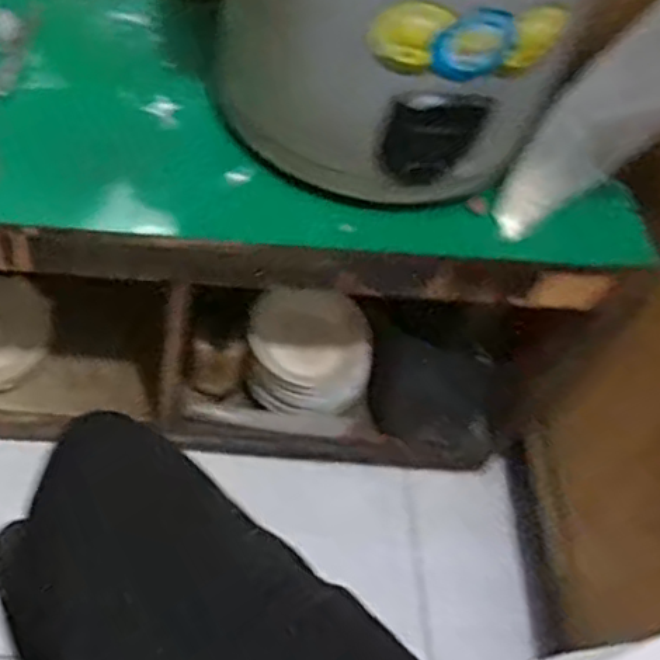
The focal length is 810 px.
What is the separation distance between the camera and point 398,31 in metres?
0.69

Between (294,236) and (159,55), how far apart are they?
1.068 ft

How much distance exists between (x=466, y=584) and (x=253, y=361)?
0.45m

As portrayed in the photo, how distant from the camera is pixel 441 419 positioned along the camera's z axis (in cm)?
126.7

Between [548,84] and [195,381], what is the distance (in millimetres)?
625

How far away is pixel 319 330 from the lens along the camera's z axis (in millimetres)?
1124

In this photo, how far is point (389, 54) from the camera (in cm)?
73.2

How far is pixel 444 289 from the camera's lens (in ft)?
3.13

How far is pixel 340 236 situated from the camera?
88.4 cm

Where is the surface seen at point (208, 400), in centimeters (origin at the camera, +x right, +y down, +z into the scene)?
(-18.4, 9.8, 120.8)

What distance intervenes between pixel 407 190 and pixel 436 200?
0.04 m

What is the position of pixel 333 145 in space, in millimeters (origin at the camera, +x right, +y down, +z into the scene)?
(1, -197, 856)

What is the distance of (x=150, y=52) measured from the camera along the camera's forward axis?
0.98 metres

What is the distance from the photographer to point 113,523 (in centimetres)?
69.2

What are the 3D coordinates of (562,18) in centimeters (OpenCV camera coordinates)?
(19.9, -27.6, 72.7)

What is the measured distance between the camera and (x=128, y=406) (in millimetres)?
1201
